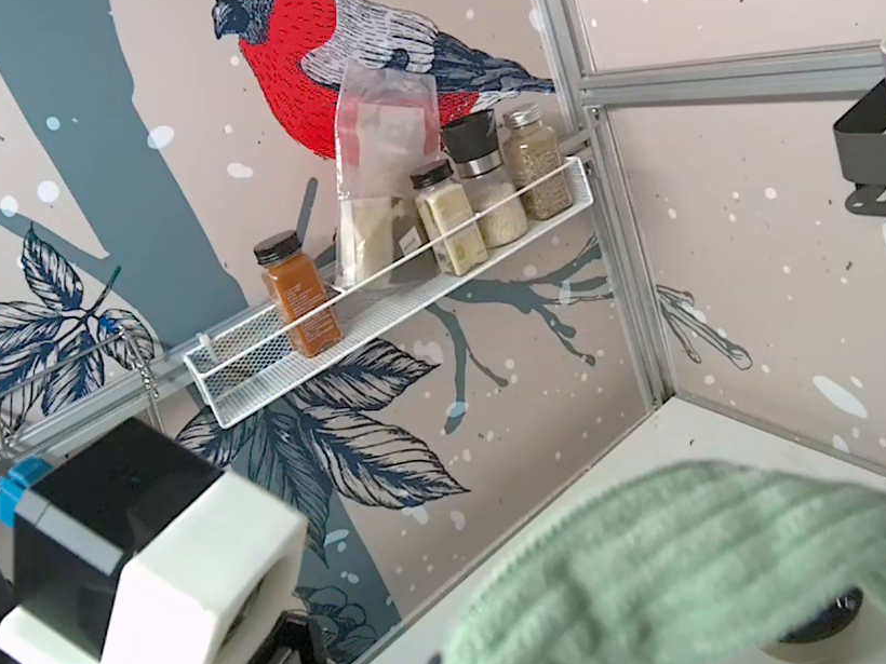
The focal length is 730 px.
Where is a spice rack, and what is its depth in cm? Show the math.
Pixel: (244, 364)
Endpoints: (198, 388), (592, 191)
Apparent size = √((592 - 198)² + (388 - 191)²) = 441 px
Physical size ≈ 45.2 cm
Distance = focal length · physical size / apparent size = 730 · 45.2 / 441 = 74.8 cm
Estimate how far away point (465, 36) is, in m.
0.828
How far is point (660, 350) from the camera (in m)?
1.037
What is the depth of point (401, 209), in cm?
72.2
